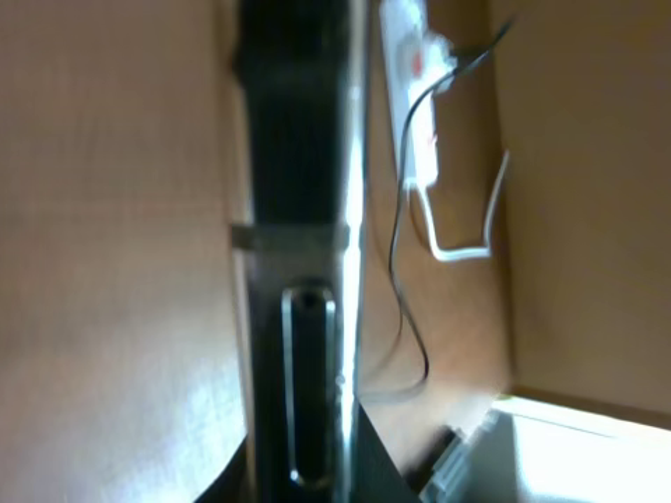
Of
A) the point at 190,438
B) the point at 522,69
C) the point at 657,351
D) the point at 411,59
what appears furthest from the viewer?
the point at 522,69

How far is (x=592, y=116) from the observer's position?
0.742 metres

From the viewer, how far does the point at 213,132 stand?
30.0cm

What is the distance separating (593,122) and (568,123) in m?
0.037

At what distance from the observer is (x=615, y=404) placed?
2.513ft

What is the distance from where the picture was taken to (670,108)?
68.1 centimetres

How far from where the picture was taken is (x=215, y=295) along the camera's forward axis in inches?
11.73

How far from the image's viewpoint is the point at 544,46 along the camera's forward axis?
0.772 metres

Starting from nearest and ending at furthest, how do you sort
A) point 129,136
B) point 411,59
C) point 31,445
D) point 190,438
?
point 31,445 < point 129,136 < point 190,438 < point 411,59

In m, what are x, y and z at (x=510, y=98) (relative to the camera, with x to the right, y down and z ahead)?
(0.311, -0.272, 0.814)

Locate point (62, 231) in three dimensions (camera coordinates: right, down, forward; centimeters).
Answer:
(-13.6, -1.0, 22.1)

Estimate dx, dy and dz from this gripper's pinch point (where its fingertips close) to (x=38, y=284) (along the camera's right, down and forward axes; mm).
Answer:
(-138, -18, 116)

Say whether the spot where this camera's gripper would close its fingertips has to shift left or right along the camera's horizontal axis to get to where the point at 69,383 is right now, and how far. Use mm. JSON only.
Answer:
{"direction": "left", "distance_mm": 129}

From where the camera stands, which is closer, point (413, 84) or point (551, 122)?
point (413, 84)

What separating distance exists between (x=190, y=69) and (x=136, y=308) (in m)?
0.154

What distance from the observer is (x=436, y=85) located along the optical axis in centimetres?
49.5

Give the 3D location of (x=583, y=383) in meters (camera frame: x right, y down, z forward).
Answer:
(0.427, 0.228, 0.789)

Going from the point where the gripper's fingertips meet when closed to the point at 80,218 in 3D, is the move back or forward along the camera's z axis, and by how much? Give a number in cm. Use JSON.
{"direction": "forward", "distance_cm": 13.3}

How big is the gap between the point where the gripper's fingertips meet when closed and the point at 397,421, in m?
0.428

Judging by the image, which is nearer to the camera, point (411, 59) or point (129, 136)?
point (129, 136)

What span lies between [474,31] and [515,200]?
0.965ft

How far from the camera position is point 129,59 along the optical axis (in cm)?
25.2

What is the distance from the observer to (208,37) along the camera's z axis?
0.299m

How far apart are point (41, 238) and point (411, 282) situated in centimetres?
38.9

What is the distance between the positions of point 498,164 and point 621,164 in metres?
0.184

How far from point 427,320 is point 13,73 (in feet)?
1.535

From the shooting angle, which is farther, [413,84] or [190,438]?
[413,84]
